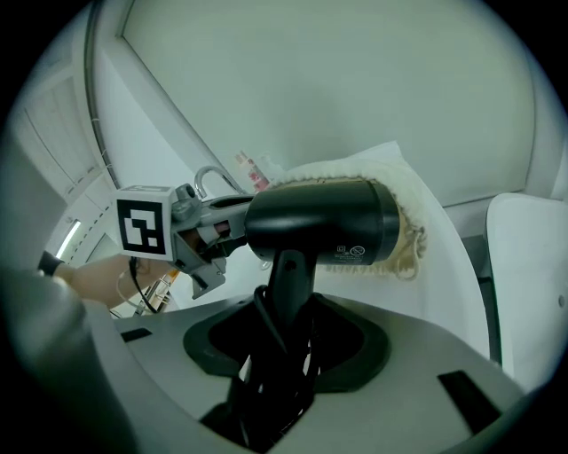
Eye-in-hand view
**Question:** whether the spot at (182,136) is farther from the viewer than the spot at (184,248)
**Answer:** Yes

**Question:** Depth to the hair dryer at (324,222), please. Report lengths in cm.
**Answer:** Approx. 9.9 cm

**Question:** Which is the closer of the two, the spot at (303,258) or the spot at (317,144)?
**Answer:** The spot at (303,258)

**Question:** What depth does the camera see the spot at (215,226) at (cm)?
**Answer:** Approx. 13.7 cm

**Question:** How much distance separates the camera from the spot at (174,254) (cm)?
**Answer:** Approx. 11.9 cm

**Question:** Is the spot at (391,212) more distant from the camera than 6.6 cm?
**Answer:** Yes

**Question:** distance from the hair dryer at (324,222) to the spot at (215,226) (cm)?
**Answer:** Approx. 11.3 cm

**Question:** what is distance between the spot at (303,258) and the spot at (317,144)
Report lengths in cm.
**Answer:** Approx. 50.2 cm

